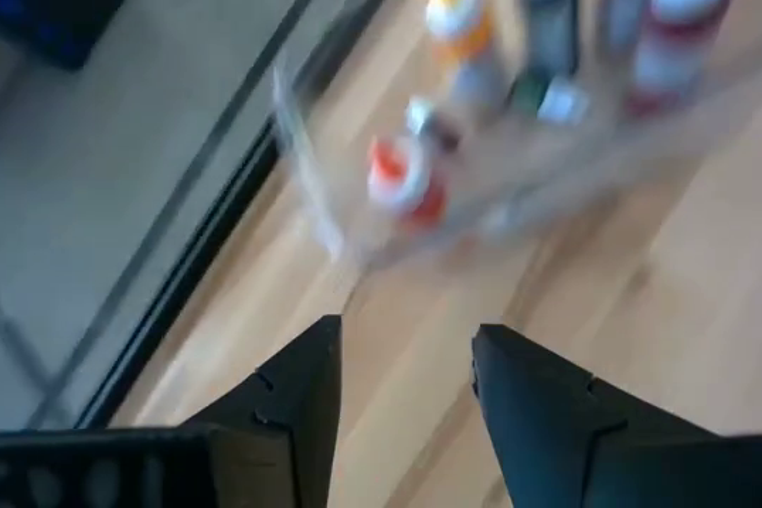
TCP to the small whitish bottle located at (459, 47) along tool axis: 6.8 inches
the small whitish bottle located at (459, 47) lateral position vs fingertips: right 1.5 inches
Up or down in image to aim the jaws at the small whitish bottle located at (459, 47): up
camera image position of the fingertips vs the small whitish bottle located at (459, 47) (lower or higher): lower
